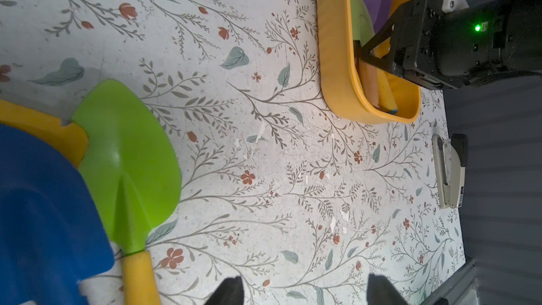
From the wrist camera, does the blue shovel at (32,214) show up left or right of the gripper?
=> Looks like left.
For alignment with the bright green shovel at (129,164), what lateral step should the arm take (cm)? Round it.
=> Estimate: 12 cm to the left.
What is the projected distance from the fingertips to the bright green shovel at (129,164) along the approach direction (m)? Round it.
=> 0.08 m.
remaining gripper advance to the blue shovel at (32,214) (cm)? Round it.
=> I'd say 4 cm.
